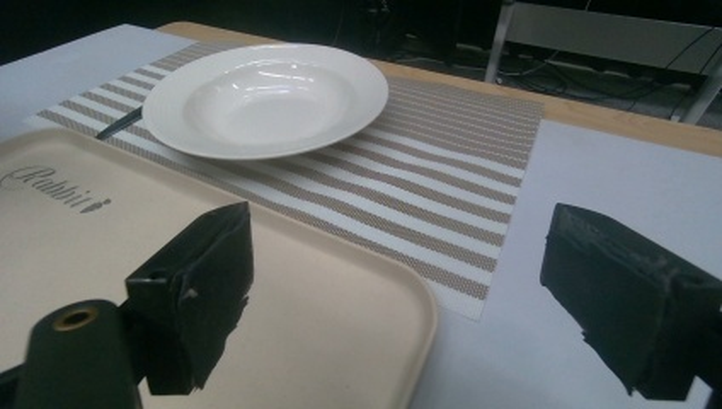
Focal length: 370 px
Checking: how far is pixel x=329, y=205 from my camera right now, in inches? 10.7 inches
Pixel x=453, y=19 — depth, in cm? 154.1 centimeters
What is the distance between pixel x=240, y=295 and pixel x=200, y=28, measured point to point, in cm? 65.1 centimeters
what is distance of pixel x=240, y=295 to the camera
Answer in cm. 8.5 centimeters
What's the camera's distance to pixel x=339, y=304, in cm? 21.1 centimeters
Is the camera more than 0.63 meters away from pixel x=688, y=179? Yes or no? no
